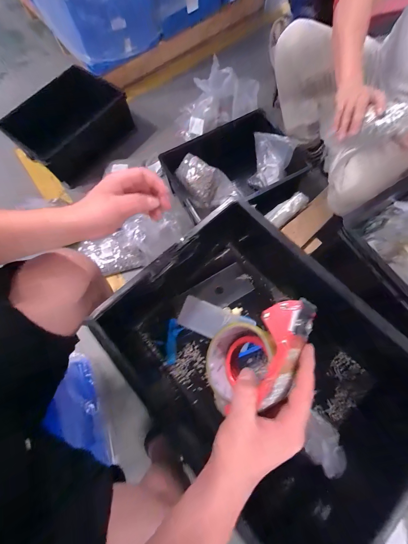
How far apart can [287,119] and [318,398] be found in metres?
0.961

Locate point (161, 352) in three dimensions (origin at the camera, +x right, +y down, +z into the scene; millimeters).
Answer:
(-93, 177, 491)

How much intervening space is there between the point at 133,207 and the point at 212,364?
0.780 ft

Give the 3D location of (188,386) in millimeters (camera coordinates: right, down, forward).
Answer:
(-33, 243, 471)

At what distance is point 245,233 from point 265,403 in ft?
1.369

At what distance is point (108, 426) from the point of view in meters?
0.699

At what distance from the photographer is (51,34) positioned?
1.457m

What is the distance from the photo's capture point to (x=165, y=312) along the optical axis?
0.520 m

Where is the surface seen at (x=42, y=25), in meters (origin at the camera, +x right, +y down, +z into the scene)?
(-1.040, -1.590, 1.435)

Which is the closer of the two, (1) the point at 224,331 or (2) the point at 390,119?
(1) the point at 224,331

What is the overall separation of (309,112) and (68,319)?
3.409ft

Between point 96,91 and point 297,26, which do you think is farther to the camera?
point 96,91

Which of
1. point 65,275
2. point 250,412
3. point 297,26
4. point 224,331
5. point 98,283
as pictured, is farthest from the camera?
point 297,26

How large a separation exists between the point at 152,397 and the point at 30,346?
0.260 meters

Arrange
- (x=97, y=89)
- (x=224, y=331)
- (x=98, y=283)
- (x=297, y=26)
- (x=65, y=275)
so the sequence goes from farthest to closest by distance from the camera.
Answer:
(x=97, y=89)
(x=297, y=26)
(x=98, y=283)
(x=65, y=275)
(x=224, y=331)

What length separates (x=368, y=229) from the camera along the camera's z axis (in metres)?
0.721

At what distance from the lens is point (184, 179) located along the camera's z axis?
86.8 centimetres

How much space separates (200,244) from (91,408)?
1.992ft

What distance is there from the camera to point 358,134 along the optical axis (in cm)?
46.4

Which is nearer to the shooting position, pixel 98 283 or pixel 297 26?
pixel 98 283

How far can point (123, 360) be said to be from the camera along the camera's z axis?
1.157 feet

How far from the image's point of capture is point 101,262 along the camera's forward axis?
2.846 ft

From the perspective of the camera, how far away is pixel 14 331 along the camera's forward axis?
417 millimetres
